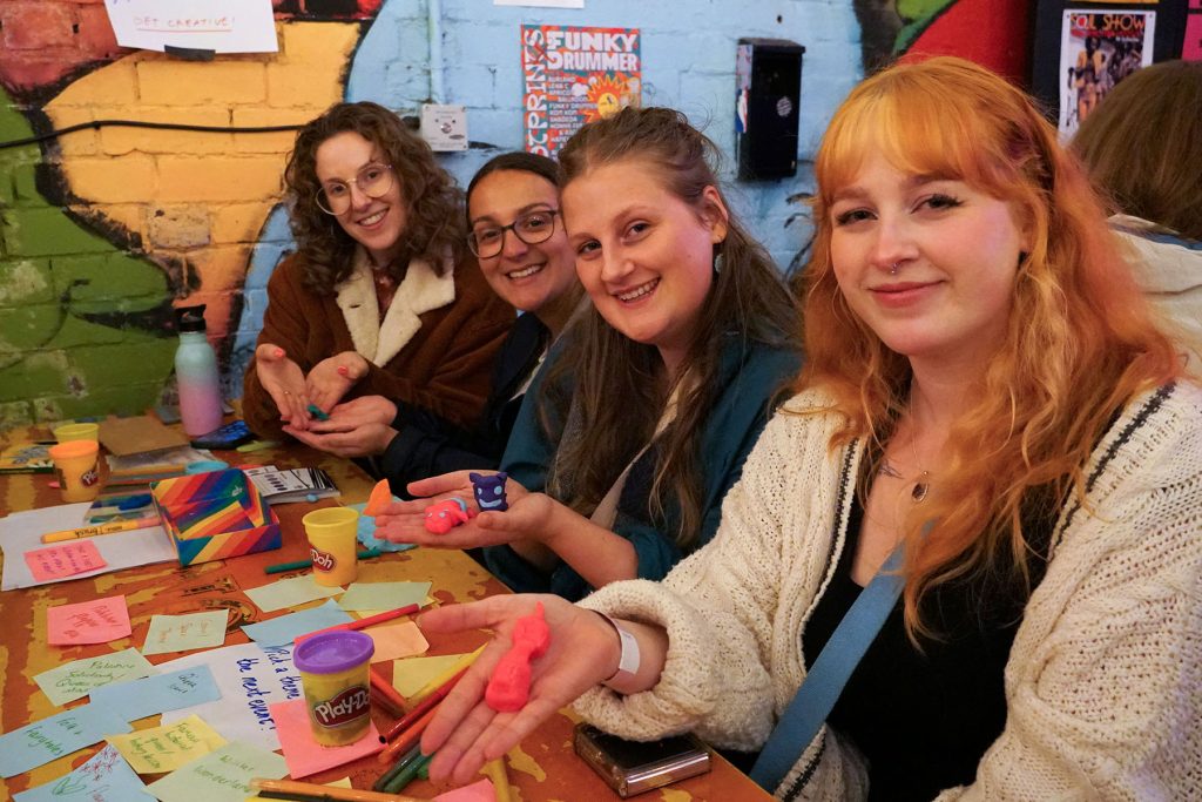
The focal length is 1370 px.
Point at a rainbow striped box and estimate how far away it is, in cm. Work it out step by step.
Position in the image: (215, 516)
Endpoints: (154, 500), (279, 532)
Size in the image = √((279 - 154)² + (532 - 500)²) = 129 px
True size ≈ 14.7 cm
Distance = focal length · true size / size in the image = 1370 · 14.7 / 129 = 156.1 cm
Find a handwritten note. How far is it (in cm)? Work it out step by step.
Position in the image: (243, 691)
Endpoints: (162, 714), (299, 686)
Size in the image = √((299 - 162)² + (714 - 686)²) = 140 px
True size ≈ 12.7 cm
Distance = focal length · true size / size in the image = 1370 · 12.7 / 140 = 124.3 cm
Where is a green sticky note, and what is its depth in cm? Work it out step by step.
Position in the image: (92, 674)
Endpoints: (41, 688), (147, 660)
Size in the image = √((147 - 41)² + (688 - 660)²) = 110 px
True size ≈ 10.2 cm
Distance = focal length · true size / size in the image = 1370 · 10.2 / 110 = 127.0 cm
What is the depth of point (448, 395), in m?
2.088
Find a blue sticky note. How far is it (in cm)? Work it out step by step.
Position in the image: (159, 693)
Endpoints: (92, 702), (215, 685)
Size in the image = √((215 - 92)² + (702 - 685)²) = 124 px
True size ≈ 11.2 cm
Distance = focal length · true size / size in the image = 1370 · 11.2 / 124 = 123.7 cm
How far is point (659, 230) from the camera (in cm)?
149.1
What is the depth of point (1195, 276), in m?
1.681
